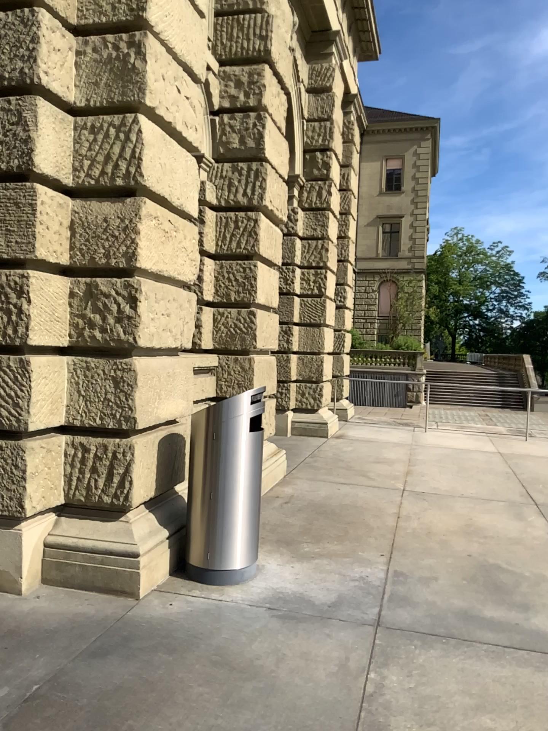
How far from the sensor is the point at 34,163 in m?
3.67

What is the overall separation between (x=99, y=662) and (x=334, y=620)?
1241mm

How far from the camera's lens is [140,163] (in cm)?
386

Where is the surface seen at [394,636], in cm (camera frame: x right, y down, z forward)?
(63, 146, 315)

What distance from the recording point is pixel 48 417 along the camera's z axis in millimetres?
3766

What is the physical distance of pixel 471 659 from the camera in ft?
9.81

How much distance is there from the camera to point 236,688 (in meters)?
2.68

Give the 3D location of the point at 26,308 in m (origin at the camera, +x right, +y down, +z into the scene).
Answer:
(-1.46, -0.29, 3.55)

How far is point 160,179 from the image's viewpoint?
13.0 ft

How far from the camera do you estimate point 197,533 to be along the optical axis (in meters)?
3.92

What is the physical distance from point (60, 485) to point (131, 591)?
80 centimetres

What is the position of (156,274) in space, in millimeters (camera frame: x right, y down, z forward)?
(-765, -550, 3967)

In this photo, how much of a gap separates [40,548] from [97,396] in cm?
99

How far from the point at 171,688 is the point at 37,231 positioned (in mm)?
2598

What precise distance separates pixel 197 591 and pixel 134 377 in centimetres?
139

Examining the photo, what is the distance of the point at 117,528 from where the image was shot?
3.79 meters

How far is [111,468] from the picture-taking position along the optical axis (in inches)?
151
